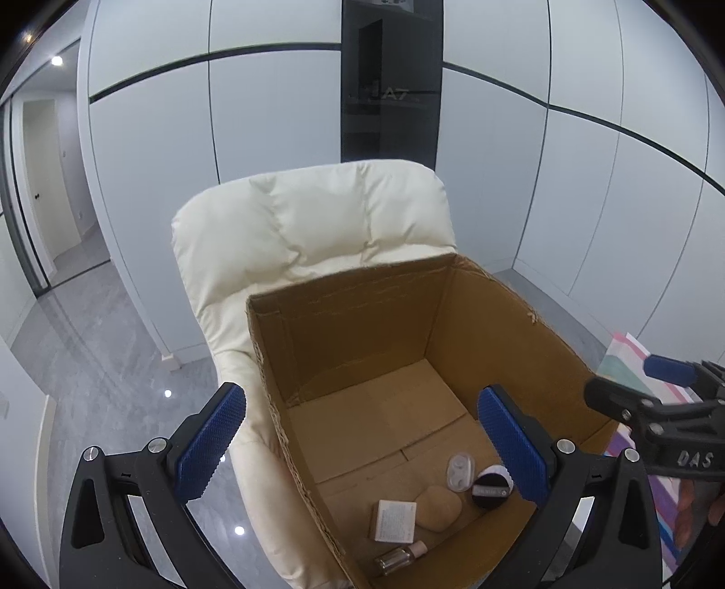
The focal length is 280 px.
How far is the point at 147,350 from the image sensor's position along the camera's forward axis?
38.82 inches

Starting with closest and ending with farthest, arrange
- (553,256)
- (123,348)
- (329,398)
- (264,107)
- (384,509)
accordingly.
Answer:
(384,509) < (329,398) < (264,107) < (123,348) < (553,256)

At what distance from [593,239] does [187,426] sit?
5.053 feet

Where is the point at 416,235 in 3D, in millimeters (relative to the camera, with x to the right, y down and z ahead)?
(105, -133, 502)

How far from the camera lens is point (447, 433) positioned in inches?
14.59

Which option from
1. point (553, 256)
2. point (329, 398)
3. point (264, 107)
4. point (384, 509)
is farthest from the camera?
point (553, 256)

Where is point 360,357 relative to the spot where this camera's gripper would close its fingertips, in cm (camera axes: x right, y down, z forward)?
(-0.1, 4.1, 28.2)

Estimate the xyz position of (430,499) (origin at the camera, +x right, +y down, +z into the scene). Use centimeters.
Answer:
(8.8, 24.3, 27.9)

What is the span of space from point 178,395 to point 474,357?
3.259 feet

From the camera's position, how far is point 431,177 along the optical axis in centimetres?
49.5

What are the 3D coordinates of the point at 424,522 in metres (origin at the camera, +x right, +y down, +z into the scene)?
(0.078, 0.265, 0.259)

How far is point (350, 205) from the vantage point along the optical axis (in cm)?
46.6

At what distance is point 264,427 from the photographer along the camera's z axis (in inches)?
11.08

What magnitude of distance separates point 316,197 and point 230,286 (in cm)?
20.2

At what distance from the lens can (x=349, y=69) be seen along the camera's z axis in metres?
0.588

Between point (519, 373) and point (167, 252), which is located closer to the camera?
point (519, 373)

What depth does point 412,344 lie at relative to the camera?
1.469ft

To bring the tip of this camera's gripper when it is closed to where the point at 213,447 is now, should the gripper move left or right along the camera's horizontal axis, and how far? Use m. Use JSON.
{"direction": "left", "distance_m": 0.050}

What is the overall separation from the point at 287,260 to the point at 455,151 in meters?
0.845

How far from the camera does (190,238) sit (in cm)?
33.3

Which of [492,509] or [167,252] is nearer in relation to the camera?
[492,509]

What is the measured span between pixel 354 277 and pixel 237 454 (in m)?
0.236

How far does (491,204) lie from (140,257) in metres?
1.429

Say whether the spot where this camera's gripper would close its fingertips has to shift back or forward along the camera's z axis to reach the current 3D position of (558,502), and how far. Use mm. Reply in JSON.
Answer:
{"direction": "back", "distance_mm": 90}

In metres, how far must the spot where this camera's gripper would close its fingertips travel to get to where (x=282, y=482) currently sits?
0.190

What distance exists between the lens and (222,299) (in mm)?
363

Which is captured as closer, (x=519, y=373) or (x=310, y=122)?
(x=519, y=373)
